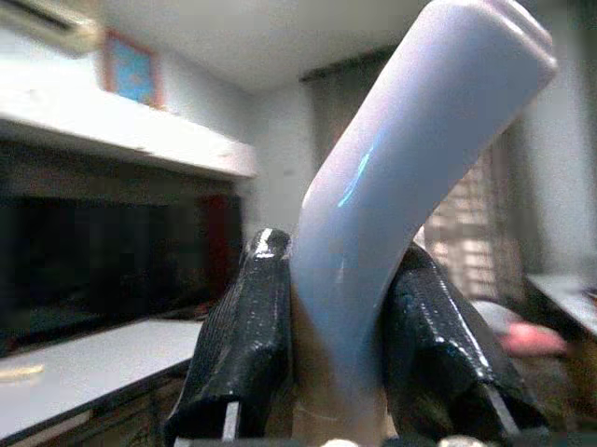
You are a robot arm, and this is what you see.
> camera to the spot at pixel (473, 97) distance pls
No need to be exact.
approx. 6cm
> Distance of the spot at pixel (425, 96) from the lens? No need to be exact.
approx. 6cm
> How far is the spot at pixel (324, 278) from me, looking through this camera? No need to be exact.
approx. 7cm
